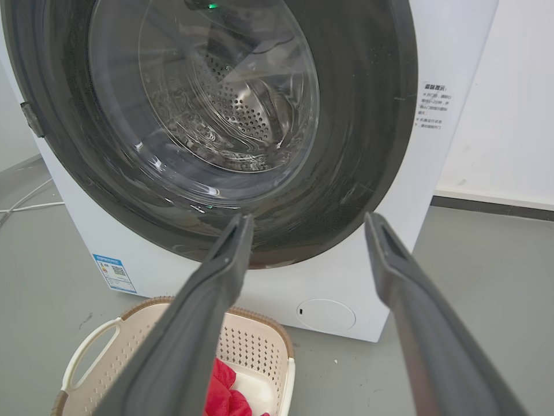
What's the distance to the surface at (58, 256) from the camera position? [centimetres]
86.9cm.

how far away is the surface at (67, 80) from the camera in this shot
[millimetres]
391mm.

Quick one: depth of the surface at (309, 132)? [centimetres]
35.2cm.

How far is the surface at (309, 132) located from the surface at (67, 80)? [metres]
0.327m.

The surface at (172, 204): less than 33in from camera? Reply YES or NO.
YES.

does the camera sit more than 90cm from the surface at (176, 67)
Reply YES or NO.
NO.

